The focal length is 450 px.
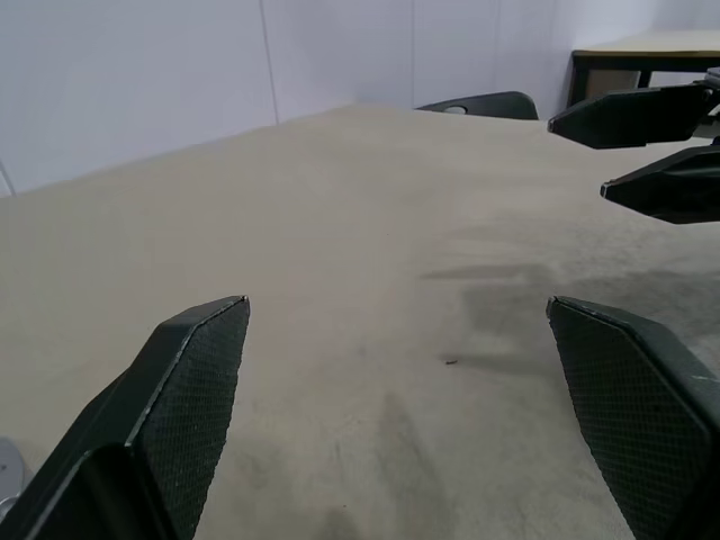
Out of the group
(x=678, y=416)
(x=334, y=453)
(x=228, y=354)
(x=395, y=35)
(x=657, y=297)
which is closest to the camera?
(x=678, y=416)

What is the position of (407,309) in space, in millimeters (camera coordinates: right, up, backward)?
(26, -24, -262)

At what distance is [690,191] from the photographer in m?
0.176

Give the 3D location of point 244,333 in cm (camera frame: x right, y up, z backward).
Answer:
(-2.8, -1.5, -10.3)

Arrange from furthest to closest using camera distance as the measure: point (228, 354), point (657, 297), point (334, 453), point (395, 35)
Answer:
point (395, 35)
point (657, 297)
point (334, 453)
point (228, 354)

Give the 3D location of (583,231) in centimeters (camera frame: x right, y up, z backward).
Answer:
(16.8, 2.9, -33.8)

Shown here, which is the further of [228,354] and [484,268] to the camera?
[484,268]

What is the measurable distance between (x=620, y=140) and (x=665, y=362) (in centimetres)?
18.9

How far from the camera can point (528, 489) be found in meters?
0.160

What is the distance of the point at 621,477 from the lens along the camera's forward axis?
7.5 cm

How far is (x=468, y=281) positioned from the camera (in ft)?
0.937

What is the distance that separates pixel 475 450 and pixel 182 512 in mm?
138

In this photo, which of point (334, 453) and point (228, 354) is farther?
point (334, 453)

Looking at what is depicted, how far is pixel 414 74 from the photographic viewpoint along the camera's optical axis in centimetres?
93.2

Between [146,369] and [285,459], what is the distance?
0.128 metres

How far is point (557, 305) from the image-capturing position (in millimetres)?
101

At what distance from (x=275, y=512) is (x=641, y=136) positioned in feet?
0.767

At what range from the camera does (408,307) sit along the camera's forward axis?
264mm

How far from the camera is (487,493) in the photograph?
0.528 feet

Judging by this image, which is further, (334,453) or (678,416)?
(334,453)

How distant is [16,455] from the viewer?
0.186 meters

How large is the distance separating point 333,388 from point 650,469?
15.8cm
